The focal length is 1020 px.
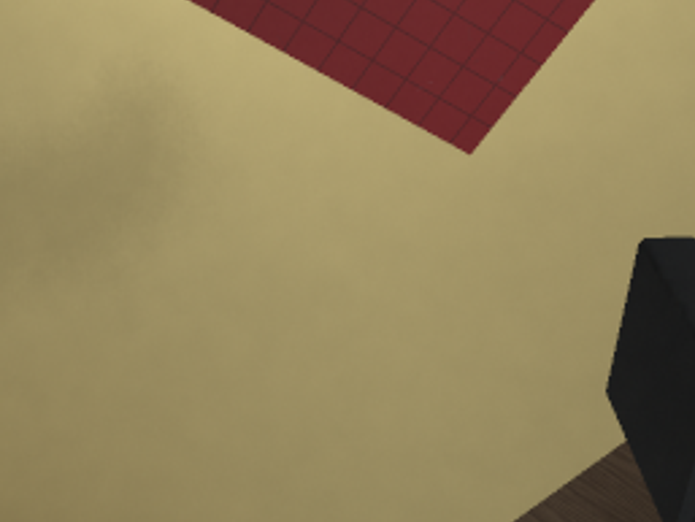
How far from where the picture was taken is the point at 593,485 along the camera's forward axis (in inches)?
66.86

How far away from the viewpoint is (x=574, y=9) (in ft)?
1.560

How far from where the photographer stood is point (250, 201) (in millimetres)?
525

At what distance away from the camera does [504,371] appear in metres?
0.606

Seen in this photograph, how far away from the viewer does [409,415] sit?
621 mm

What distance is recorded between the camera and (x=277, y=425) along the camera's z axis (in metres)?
0.619

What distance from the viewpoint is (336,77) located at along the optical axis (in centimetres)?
48.6

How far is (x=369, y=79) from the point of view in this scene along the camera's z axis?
48.8cm

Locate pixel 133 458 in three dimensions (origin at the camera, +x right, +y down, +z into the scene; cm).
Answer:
(-13.2, 12.2, 62.7)

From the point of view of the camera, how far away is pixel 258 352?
0.585 m
